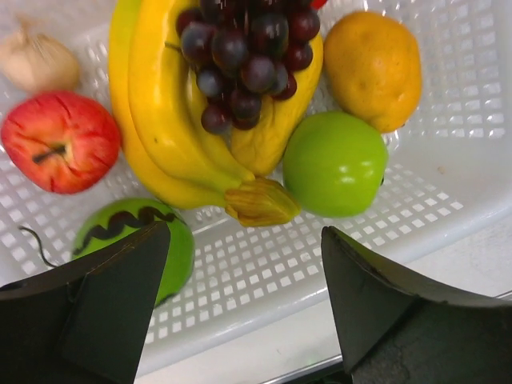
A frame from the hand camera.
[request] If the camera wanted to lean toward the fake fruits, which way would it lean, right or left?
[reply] right
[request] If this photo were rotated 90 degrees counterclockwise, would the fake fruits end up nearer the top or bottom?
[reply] top
